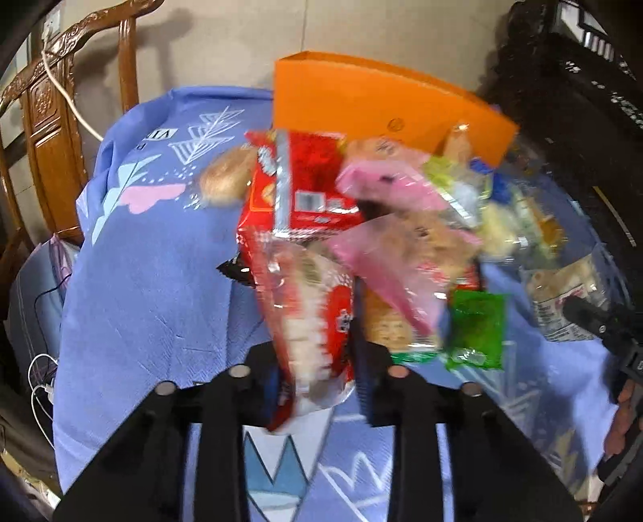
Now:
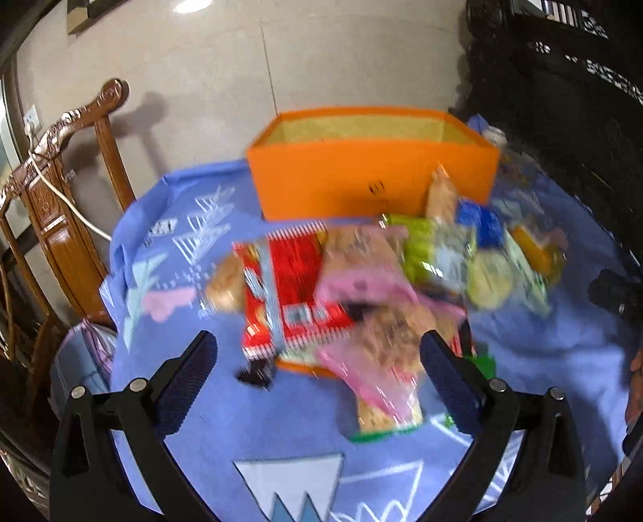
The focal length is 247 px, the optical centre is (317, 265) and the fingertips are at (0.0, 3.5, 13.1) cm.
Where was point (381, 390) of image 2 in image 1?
[408, 289]
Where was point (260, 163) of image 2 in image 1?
[286, 73]
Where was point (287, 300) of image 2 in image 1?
[300, 185]
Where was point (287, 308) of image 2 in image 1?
[300, 193]
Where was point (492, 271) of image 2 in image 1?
[502, 220]
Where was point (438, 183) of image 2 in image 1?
[456, 134]
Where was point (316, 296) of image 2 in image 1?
[338, 183]
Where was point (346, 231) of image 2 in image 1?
[368, 139]
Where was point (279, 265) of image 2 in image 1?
[295, 152]
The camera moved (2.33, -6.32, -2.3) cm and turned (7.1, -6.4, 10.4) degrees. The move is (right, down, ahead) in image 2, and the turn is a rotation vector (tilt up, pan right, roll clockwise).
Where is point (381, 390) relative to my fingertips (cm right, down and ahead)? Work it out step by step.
In image 1: (408, 289)
Lens distortion: too large to triangulate
Depth by eye ≈ 14.4 cm
Right of the camera ≈ 4.2 cm
Down from the camera ≈ 8.3 cm
From the fingertips = (right, down, depth) − fingertips = (4.2, 8.3, 14.4) − (0.0, 3.5, 13.1) = (4.2, 4.8, 1.3) cm
Would the fingertips close on that exact spot? no
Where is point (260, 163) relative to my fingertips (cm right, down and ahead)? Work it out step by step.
In image 1: (286, 73)
Lens distortion: too large to triangulate
Depth by eye ≈ 28.4 cm
Right of the camera ≈ -7.1 cm
Down from the camera ≈ -12.7 cm
From the fingertips = (right, down, depth) − fingertips = (-7.1, -12.7, 28.4) − (0.0, 3.5, 13.1) = (-7.1, -16.2, 15.3) cm
Would the fingertips close on that exact spot? no
